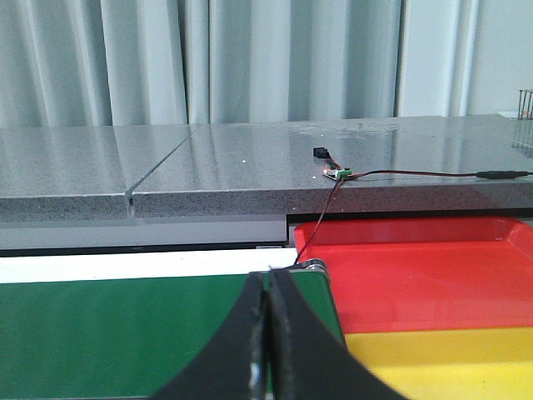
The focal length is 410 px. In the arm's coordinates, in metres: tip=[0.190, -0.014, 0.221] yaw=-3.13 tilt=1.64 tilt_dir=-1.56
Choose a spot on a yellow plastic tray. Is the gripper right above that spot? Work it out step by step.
Yellow plastic tray: at (465, 364)
Where the gripper would land: below the picture
Error right in the picture ≈ 0.168 m
Error up in the picture ≈ 0.210 m
Picture right, in the arm's axes = (cos(yaw), sin(yaw)) = (cos(-3.13), sin(-3.13)) = (-1.000, -0.012)
Picture up, in the arm's axes = (-sin(yaw), cos(yaw)) = (0.012, -1.000)
Move = error right × picture right + error up × picture up = 0.168 × (-1.000, -0.012) + 0.210 × (0.012, -1.000) = (-0.165, -0.212) m
Target = tip + move = (0.190, -0.014) + (-0.165, -0.212) = (0.025, -0.226) m
Distance to move = √((-0.165)² + (-0.212)²) = 0.269 m
Lined up (within 0.02 m)? 0.269 ≥ 0.02, so no
